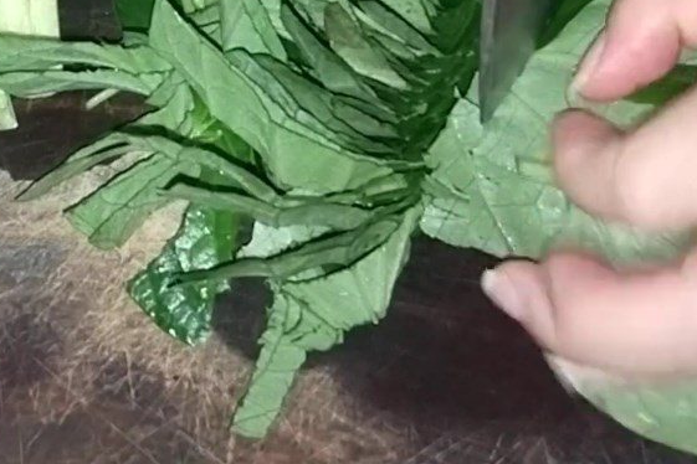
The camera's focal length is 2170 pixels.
Question: What's the distance to the green herb leaf at x=179, y=259 from the camera position?
Answer: 16.1 inches

Question: Let's figure out how wide the green herb leaf at x=179, y=259 is.
Answer: 0.6 inches

